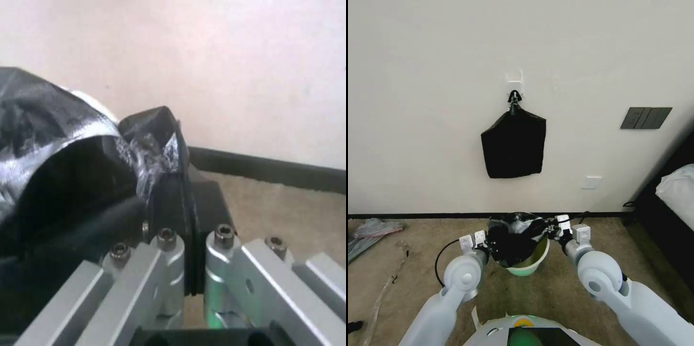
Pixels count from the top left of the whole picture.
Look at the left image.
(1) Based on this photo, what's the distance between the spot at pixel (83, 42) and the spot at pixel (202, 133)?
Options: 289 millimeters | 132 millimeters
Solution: 289 millimeters
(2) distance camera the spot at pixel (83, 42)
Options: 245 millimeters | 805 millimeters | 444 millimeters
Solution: 444 millimeters
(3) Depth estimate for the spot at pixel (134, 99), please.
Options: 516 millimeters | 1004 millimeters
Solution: 516 millimeters
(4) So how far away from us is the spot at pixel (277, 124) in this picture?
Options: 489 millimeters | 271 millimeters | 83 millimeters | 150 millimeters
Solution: 489 millimeters
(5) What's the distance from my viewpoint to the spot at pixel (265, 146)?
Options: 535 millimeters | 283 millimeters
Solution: 535 millimeters
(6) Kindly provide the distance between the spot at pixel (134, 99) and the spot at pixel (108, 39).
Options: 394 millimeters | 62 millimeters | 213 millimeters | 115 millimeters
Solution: 115 millimeters
